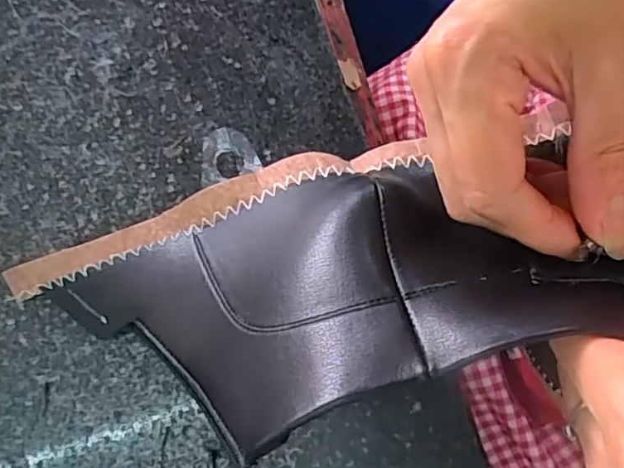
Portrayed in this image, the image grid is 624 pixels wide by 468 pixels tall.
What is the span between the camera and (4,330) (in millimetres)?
262

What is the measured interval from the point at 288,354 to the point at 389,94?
0.781ft

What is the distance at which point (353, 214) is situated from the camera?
8.30 inches

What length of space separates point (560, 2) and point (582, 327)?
89 mm

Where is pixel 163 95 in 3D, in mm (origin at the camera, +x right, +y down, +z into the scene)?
(-70, -66, 283)

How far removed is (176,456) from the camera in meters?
0.248

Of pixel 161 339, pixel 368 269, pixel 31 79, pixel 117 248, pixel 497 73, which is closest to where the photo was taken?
pixel 497 73

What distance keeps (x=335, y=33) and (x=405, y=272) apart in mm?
183

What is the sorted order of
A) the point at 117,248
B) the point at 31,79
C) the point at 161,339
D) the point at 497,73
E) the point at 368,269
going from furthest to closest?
1. the point at 31,79
2. the point at 117,248
3. the point at 161,339
4. the point at 368,269
5. the point at 497,73

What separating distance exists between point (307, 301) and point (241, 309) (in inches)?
1.16

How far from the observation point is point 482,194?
0.559 feet

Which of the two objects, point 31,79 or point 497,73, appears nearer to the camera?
point 497,73

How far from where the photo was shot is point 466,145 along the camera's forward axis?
168 mm

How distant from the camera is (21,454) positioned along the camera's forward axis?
0.251m

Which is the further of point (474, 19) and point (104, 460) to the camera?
point (104, 460)

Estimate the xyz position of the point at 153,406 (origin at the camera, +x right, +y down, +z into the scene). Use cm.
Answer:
(-6.9, 7.5, 25.4)

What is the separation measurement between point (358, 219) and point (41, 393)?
6.35 inches

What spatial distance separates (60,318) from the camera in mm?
262

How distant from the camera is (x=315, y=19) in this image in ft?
0.950

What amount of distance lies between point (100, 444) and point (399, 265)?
0.156m

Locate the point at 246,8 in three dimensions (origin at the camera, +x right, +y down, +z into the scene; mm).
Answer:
(-32, -110, 291)

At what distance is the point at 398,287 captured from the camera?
0.612 feet

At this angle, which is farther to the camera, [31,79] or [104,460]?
[31,79]
